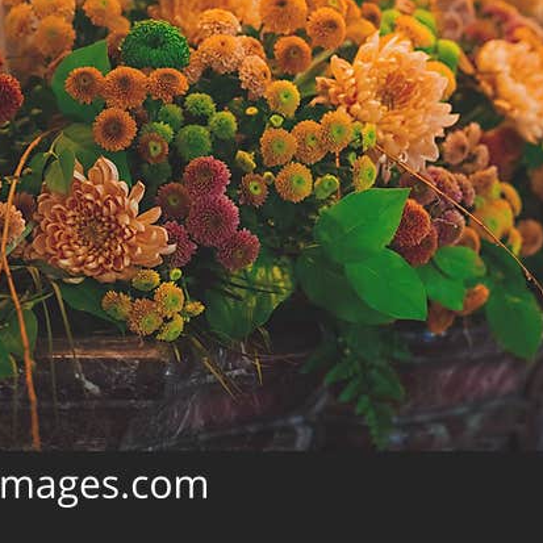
I'm wondering whether the green button mum near [155, 46] is less wide than 0.09 m. Format: JSON -> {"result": true}
Between the green leaf near [334, 291] and the green button mum near [155, 46], how far is it in m? Format: JSON -> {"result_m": 0.21}
Quick check: the cream chrysanthemum near [99, 226] wider than 0.2 m? Format: JSON -> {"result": false}
What distance is the green button mum near [155, 46] from the camera at in m? Format: JSON -> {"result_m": 1.38}
What length does the green leaf near [334, 291] have in m? Format: JSON -> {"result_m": 0.08}
